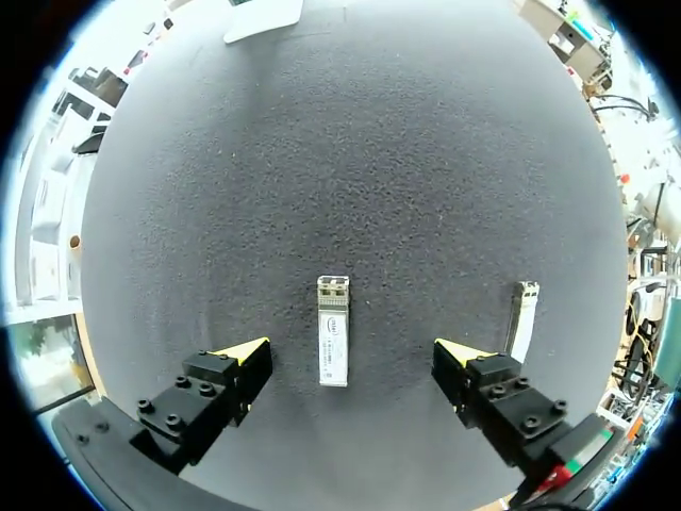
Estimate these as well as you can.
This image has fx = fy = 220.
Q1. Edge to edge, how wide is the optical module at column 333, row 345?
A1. 1.4cm.

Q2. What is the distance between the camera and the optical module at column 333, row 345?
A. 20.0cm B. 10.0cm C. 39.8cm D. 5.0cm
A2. B

